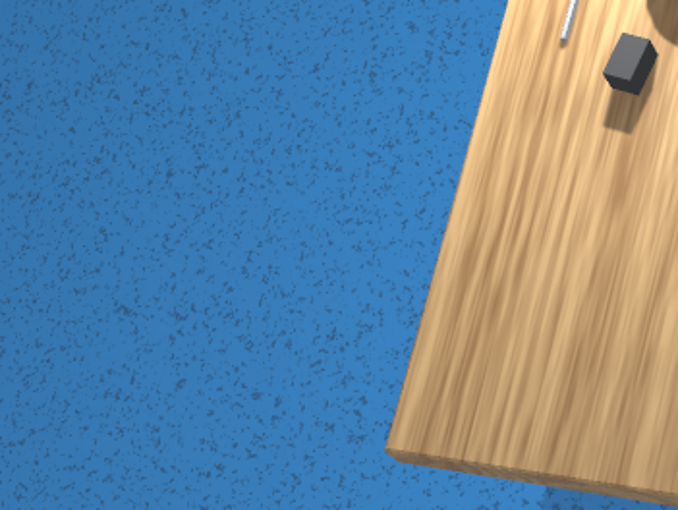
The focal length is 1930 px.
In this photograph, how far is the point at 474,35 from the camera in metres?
2.554

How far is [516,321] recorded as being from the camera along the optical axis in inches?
52.18

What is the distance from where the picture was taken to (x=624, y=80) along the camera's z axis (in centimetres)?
134.1

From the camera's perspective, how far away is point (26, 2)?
2916mm

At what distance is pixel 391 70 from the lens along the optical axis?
2588 mm
